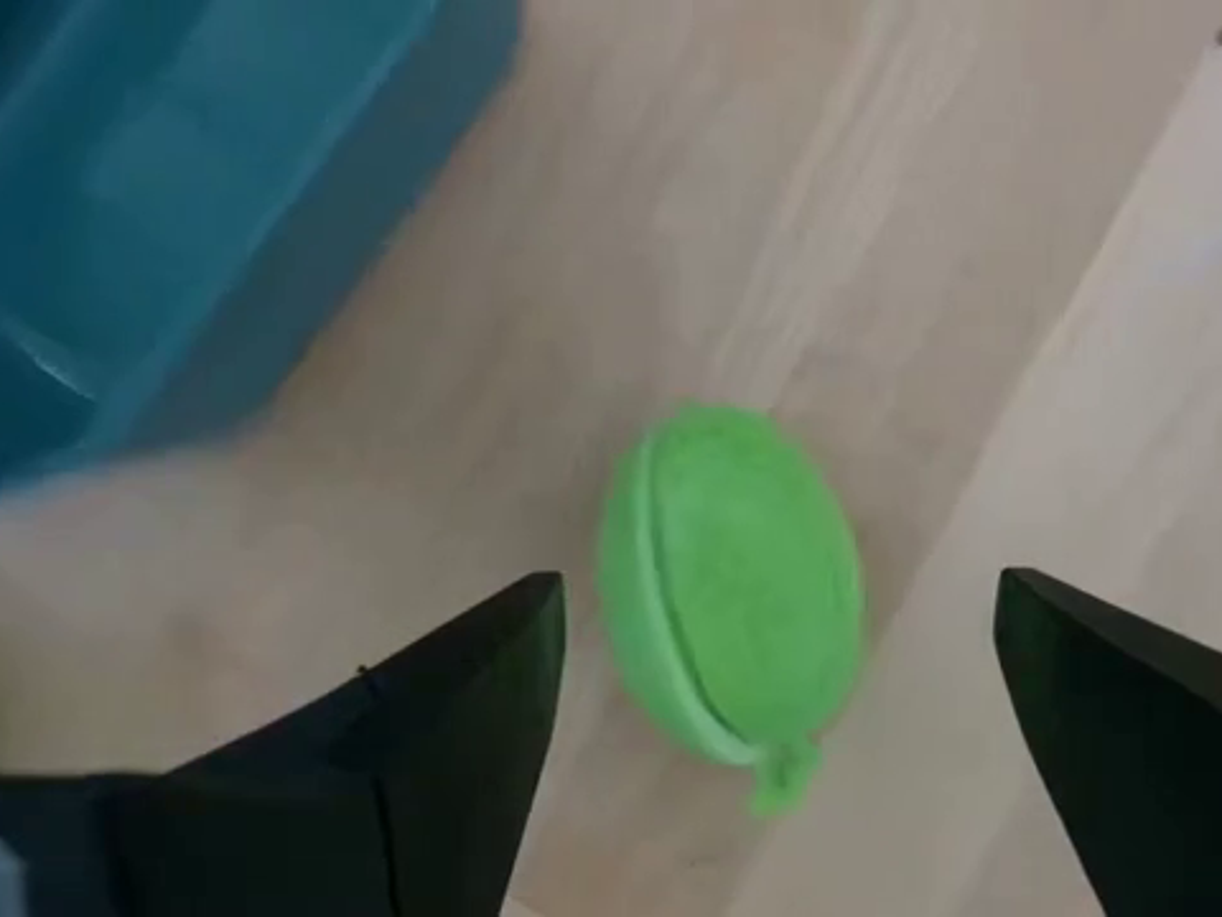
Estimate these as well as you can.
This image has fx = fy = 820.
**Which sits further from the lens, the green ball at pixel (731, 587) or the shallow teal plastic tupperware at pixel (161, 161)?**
I'd go with the shallow teal plastic tupperware.

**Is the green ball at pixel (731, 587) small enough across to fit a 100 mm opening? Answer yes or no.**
yes

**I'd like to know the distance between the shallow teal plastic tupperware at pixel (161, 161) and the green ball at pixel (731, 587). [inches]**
That's roughly 5.8 in.

